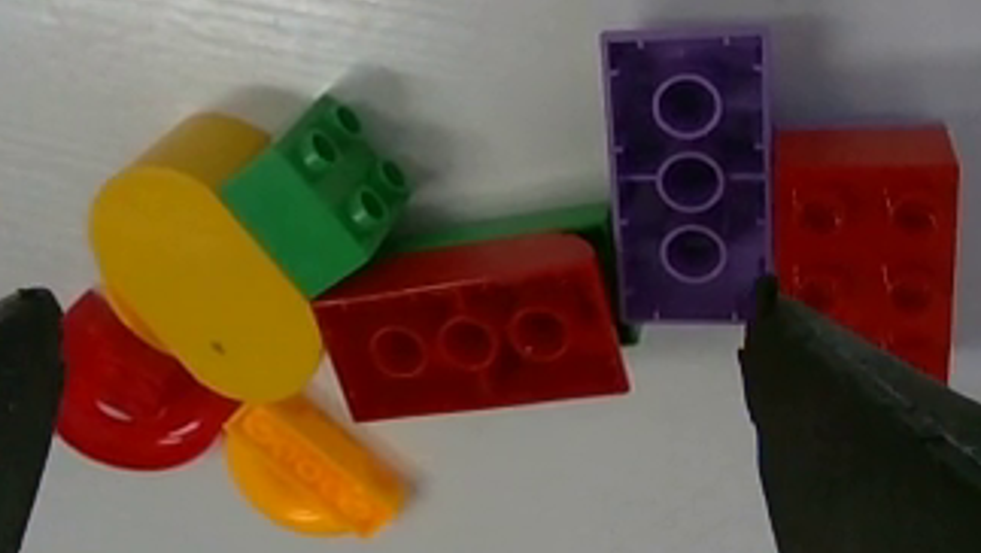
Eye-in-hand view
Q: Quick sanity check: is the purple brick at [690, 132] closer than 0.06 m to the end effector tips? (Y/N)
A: N.
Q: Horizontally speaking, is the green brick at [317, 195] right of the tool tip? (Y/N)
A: N.
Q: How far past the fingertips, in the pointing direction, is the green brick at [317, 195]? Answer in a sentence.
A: For the fingertips to be even with the green brick at [317, 195], the arm must advance 7 cm.
